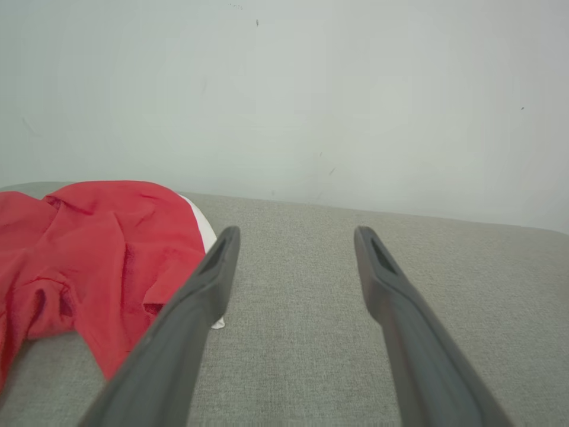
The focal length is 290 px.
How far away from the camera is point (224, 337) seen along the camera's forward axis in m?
0.232

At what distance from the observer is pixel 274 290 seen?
27.8cm

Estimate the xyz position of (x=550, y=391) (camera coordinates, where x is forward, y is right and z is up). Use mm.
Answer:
(234, 228, -153)

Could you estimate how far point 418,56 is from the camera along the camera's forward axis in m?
0.497

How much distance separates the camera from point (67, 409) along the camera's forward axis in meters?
0.180

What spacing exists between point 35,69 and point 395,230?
64.0 cm

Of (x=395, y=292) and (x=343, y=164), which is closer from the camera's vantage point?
(x=395, y=292)

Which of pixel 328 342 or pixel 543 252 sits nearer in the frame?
pixel 328 342

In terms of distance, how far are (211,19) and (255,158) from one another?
245mm

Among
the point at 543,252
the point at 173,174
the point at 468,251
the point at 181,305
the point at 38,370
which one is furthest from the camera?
the point at 173,174

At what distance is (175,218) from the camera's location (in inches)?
12.64

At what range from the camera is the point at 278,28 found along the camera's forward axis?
46.2cm

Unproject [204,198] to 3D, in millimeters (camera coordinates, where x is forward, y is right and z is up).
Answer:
(430, -118, 22)

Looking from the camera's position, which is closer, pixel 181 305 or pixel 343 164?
pixel 181 305

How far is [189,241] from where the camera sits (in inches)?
11.61

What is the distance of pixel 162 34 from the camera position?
45.6cm

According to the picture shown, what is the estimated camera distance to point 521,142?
1.967 feet

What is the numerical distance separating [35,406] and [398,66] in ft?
2.038

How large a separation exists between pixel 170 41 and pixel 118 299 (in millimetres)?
429

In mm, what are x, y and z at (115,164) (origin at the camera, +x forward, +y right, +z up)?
(564, -330, 96)

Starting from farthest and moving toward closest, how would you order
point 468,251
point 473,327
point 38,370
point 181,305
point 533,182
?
point 533,182 > point 468,251 > point 473,327 > point 38,370 > point 181,305

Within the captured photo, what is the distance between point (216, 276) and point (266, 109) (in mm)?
493

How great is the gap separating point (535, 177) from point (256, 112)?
66.2 centimetres
